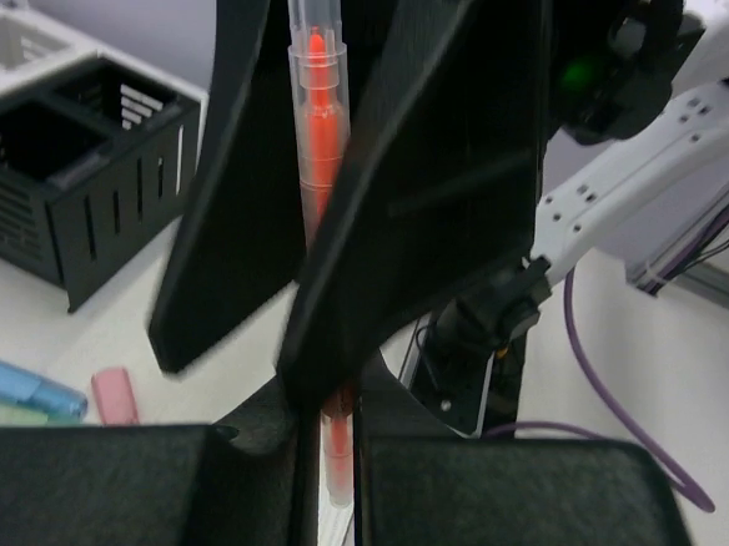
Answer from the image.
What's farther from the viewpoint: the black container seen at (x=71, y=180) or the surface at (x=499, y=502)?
black container seen at (x=71, y=180)
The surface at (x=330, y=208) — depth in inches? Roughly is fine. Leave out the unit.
3
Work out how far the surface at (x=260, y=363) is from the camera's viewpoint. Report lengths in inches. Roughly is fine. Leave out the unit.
17
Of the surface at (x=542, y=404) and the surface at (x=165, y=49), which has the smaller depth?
surface at (x=542, y=404)
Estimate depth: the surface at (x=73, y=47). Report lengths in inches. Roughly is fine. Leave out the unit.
18
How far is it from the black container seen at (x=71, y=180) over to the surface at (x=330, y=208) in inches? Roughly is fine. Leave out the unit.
13
